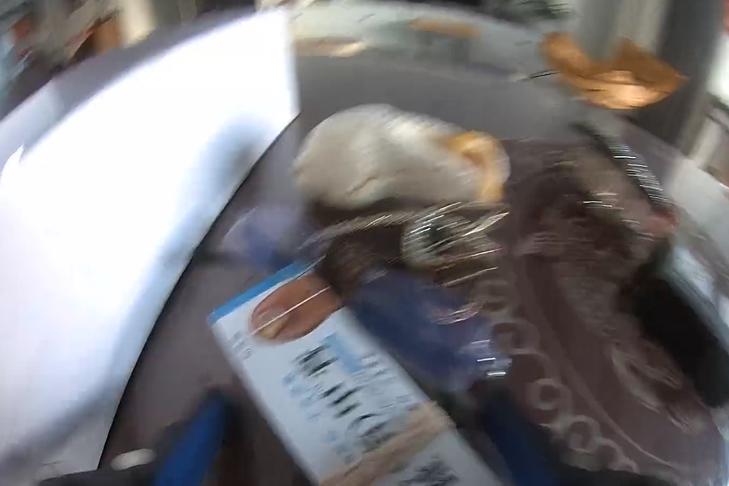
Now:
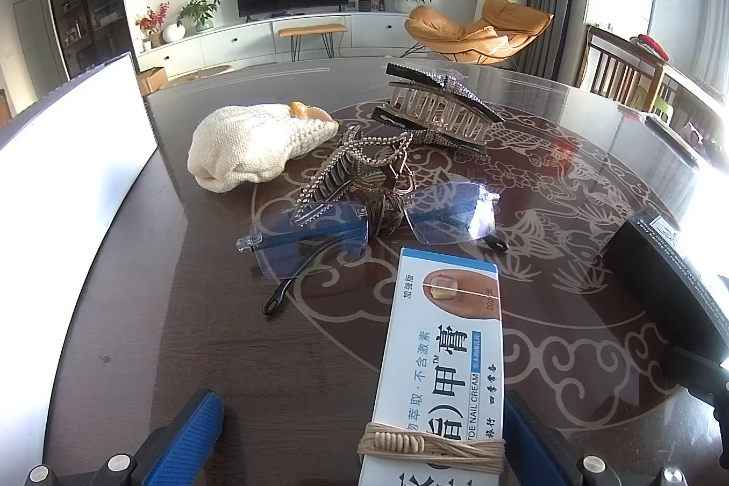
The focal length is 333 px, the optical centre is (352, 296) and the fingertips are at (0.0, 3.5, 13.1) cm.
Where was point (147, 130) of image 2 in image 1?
[288, 96]
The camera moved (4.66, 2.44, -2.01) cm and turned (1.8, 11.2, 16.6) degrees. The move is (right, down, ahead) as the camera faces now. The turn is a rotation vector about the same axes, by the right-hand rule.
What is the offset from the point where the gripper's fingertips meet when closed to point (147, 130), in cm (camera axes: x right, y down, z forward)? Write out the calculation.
Match in image 1: (288, 96)
Lens distortion: too large to triangulate
Depth by eye: about 20.4 cm
Right of the camera: about -16.5 cm
Down from the camera: about -13.3 cm
From the fingertips = (right, down, depth) - fingertips = (-16.5, -13.3, 20.4) - (0.0, 3.5, 13.1) = (-16.5, -16.8, 7.3) cm
Is that point where the fingertips would close? no
